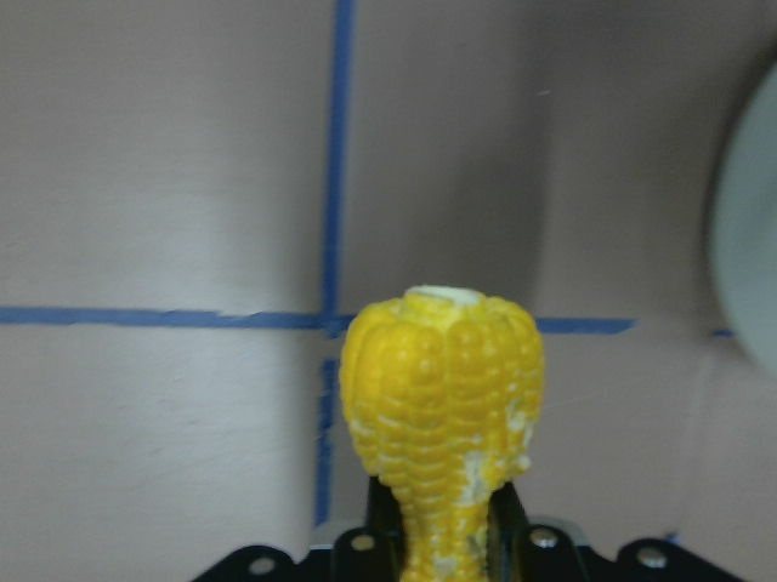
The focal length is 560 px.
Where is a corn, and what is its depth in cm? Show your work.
Position in the image: (443, 363)
Edge pixels: (351, 434), (531, 434)
Size in the image = 531 − 351 = 180 px
Physical size ≈ 4.6 cm
Depth = focal length × physical size ÷ size in the image = 560 × 4.6 ÷ 180 = 14.3 cm
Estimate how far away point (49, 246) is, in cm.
29.6
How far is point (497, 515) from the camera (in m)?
0.129
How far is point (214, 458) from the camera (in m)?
0.339
